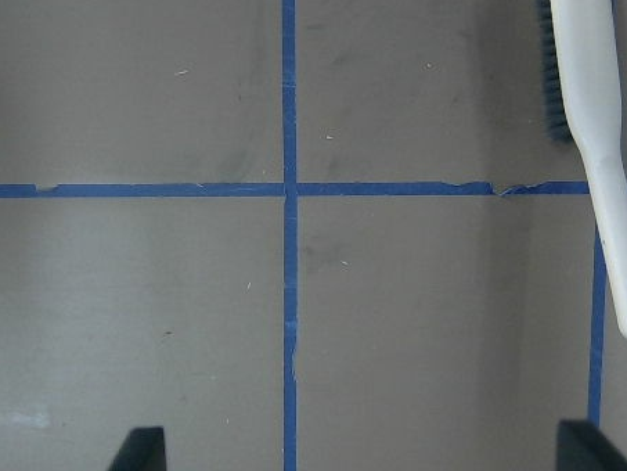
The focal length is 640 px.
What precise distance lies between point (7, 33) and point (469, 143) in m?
0.351

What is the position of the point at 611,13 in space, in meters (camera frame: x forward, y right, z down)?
(0.432, 0.203, -0.151)

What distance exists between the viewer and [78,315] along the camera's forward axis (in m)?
0.489

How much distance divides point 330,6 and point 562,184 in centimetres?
22.1

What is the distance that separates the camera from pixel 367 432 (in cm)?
50.8

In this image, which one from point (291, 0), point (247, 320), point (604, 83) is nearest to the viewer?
point (604, 83)

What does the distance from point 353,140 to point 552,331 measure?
214mm

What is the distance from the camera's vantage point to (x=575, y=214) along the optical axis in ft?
1.612

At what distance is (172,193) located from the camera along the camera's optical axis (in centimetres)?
48.0

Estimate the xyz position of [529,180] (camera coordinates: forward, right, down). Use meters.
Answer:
(0.487, 0.164, -0.042)

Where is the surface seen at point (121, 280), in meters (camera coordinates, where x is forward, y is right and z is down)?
(0.487, -0.145, 0.034)

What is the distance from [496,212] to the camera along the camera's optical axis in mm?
489

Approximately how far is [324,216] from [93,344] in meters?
0.201

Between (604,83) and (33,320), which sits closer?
(604,83)

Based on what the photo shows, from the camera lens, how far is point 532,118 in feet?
1.579

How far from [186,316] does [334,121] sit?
0.186 metres

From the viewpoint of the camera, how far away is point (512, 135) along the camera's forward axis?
48.2 cm

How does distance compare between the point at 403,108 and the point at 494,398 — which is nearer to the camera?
the point at 403,108

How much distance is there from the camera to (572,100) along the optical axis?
44.4 cm

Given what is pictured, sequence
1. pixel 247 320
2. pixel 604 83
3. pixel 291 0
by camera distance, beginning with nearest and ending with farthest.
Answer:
pixel 604 83 → pixel 291 0 → pixel 247 320

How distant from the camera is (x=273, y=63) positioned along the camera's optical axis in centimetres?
46.9

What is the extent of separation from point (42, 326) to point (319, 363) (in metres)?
0.213
